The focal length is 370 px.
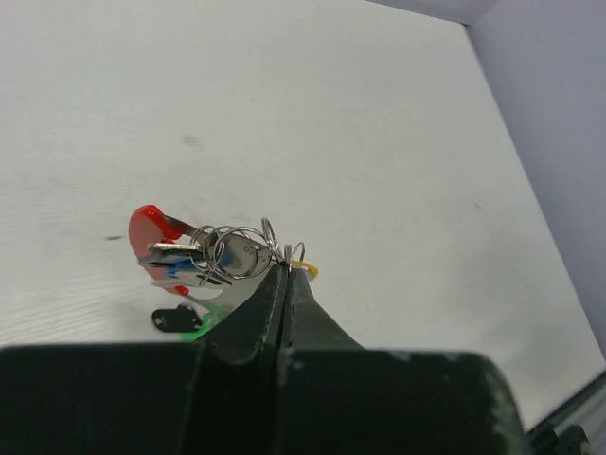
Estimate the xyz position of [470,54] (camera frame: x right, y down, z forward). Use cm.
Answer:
(34.3, -35.9, 74.7)

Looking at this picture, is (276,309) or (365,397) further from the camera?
(276,309)

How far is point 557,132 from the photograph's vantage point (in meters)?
0.690

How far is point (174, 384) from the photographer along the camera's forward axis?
0.032 meters

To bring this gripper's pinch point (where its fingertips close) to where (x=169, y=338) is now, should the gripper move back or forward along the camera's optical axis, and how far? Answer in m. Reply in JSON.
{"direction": "forward", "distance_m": 0.176}

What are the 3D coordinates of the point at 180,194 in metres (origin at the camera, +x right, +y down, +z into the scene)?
(-0.120, -0.037, 0.372)

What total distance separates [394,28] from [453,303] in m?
0.474

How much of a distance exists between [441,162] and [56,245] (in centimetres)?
52.6

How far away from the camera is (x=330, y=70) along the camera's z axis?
53.3cm

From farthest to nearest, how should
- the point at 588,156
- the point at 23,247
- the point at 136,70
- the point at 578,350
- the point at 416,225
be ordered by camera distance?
1. the point at 588,156
2. the point at 578,350
3. the point at 416,225
4. the point at 136,70
5. the point at 23,247

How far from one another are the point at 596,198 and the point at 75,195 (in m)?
0.796

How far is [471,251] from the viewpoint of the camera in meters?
0.556

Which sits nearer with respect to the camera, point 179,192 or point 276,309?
point 276,309

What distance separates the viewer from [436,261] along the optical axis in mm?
514

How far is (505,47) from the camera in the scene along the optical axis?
0.746 metres

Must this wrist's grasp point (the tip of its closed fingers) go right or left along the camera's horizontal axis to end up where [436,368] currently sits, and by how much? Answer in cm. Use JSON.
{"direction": "right", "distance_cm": 1.7}

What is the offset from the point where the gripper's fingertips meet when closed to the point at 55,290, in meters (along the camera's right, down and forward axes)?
(-0.193, 0.030, 0.148)

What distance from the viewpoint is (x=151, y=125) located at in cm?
37.9

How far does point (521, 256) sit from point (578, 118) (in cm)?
28.1

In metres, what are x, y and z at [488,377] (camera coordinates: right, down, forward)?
(0.016, 0.013, 0.032)

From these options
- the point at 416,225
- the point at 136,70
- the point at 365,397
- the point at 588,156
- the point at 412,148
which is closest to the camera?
the point at 365,397

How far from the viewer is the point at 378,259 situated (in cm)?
46.7

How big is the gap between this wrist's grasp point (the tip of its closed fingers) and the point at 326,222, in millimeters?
300

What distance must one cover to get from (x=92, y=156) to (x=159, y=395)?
1.213ft

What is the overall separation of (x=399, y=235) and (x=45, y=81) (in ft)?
1.395

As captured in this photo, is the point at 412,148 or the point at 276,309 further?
the point at 412,148

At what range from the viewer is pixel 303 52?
1.700 ft
